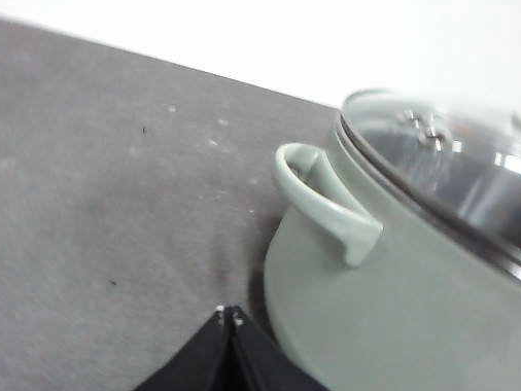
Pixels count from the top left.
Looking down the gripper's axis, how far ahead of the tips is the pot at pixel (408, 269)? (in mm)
64mm

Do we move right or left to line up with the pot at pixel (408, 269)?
right

